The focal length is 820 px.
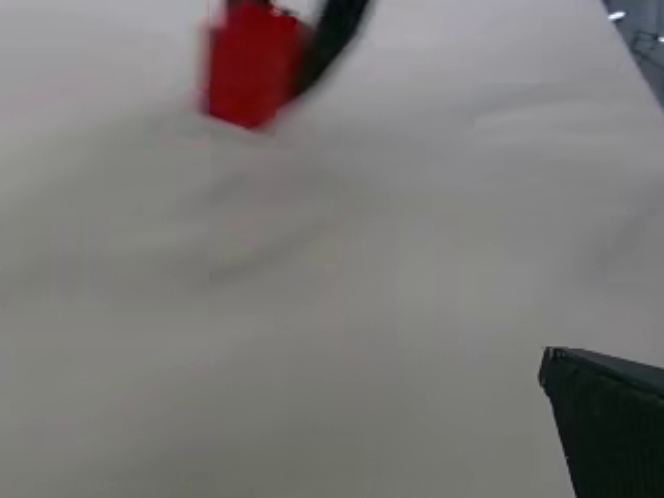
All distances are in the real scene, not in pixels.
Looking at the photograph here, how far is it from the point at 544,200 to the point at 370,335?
12.7 centimetres

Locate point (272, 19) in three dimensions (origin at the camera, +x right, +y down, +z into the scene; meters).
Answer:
(-0.024, -0.090, 0.331)

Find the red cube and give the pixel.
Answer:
(256, 65)

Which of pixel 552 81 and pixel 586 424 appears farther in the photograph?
pixel 552 81

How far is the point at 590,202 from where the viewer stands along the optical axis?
1.192ft

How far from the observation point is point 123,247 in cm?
29.6

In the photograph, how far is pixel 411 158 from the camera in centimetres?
37.3

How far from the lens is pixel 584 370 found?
0.097 meters

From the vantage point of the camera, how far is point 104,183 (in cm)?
33.0

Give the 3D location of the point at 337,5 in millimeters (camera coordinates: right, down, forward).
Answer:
(1, -97, 338)

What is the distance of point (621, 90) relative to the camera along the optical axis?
46.9 centimetres

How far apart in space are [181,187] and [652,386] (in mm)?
269

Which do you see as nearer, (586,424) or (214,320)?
(586,424)

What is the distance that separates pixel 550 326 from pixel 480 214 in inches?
2.74

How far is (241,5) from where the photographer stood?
0.334 m

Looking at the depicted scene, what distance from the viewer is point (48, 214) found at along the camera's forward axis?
31.0cm

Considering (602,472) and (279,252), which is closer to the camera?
(602,472)

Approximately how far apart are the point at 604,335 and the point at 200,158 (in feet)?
0.574
